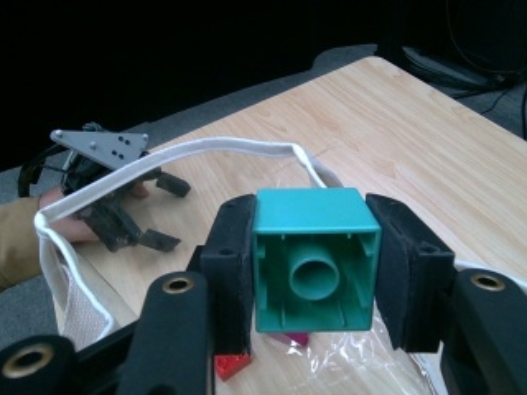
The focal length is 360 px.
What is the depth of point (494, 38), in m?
1.389
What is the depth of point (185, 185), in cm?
45.2
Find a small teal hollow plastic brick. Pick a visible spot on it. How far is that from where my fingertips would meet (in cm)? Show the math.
Where the fingertips would meet: pixel (307, 218), depth: about 11.2 cm
Small teal hollow plastic brick: pixel (317, 231), depth: about 8.5 cm
Forward = object depth - fingertip depth = 8.5 - 11.2 = -2.7 cm
Right of the fingertips: about 0.0 cm
Down from the fingertips: about 0.1 cm
Straight-line distance = sqrt(forward^2 + right^2 + down^2) = sqrt((-2.7)^2 + 0.0^2 + 0.1^2) = 2.7 cm
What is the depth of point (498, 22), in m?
1.342
